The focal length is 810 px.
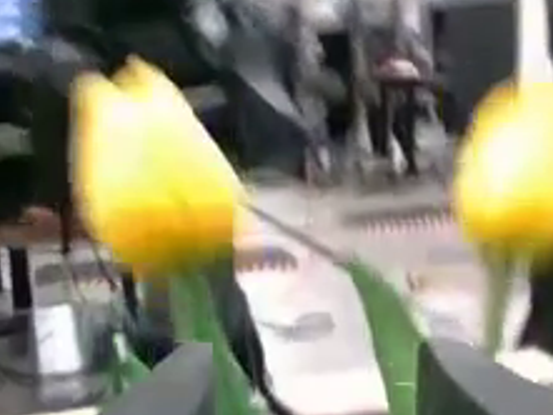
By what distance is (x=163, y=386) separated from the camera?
87mm

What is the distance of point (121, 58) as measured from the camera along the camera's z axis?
13.11 inches

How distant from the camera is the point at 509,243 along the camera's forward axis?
0.214m

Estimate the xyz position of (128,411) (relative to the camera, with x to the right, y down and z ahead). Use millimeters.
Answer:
(-15, 20, 79)

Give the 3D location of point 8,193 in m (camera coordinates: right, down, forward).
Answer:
(-0.103, -0.005, 0.306)

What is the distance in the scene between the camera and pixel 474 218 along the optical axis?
22.0 cm

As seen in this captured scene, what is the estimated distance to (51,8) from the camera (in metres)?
0.364

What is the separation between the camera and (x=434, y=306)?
361.0 centimetres

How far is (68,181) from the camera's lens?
0.297m

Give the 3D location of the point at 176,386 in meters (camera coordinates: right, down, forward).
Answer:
(-0.011, 0.020, 0.087)

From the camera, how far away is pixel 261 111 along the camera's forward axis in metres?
0.300

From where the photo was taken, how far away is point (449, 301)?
3.636 meters

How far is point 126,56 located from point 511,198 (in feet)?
0.600
